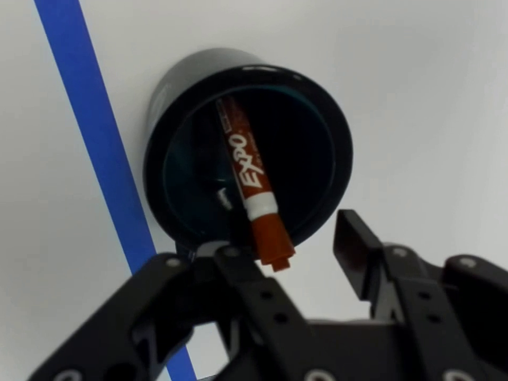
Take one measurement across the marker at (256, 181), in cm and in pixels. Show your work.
Physical span ~ 1.6 cm
Edges: (238, 188), (267, 178)
Span in pixels = sqrt((267 - 238)**2 + (188 - 178)**2) = 31 px
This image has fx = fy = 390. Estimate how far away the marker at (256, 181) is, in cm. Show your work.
Distance from the camera = focal length * physical span / span in pixels = 390 * 1.6 / 31 = 20.1 cm
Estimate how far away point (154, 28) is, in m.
0.235
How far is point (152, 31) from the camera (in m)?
0.236
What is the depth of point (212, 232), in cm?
21.1
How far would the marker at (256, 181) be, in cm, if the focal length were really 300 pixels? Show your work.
Distance from the camera = focal length * physical span / span in pixels = 300 * 1.6 / 31 = 15.5 cm
